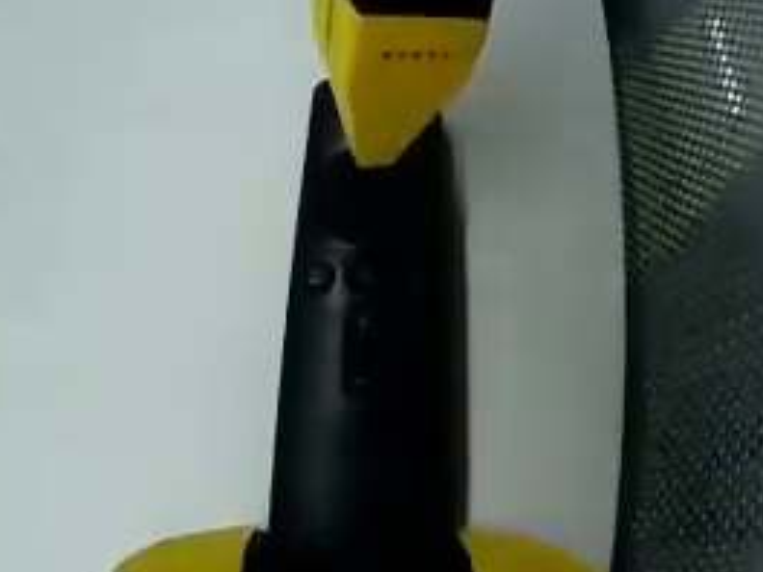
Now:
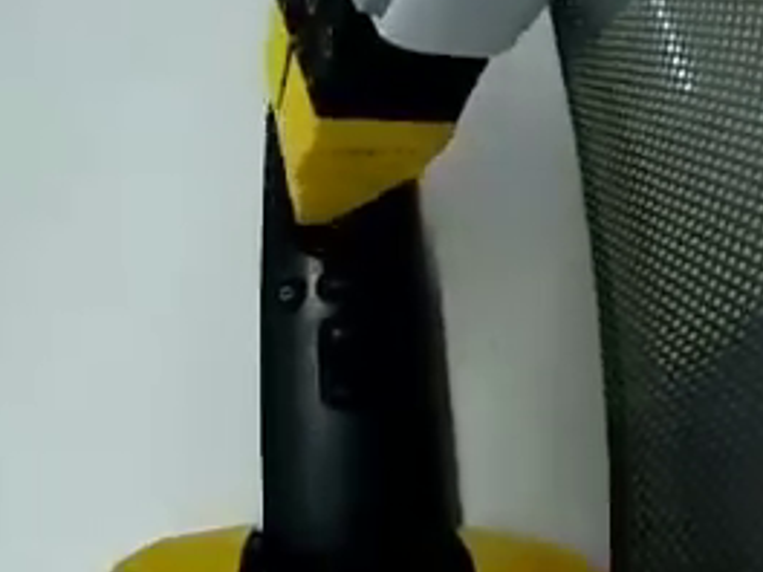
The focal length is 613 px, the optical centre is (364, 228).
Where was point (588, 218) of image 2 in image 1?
[624, 222]
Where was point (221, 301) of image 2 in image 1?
[250, 269]
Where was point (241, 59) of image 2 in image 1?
[293, 33]
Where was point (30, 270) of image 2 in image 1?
[64, 222]
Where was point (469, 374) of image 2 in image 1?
[489, 365]
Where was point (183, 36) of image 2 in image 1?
[238, 6]
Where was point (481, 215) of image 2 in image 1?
[518, 208]
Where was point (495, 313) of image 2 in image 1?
[522, 307]
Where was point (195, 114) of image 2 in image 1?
[242, 83]
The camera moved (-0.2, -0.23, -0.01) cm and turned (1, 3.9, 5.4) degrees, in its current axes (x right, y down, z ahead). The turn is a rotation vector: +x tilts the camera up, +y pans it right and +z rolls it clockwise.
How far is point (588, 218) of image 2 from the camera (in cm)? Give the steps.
Match in image 1: (624, 222)
Lens distortion: too large to triangulate
Estimated depth ≈ 16.7 cm
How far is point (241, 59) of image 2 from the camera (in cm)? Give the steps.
Match in image 1: (293, 33)
Lens distortion: too large to triangulate
Estimated depth ≈ 20.1 cm
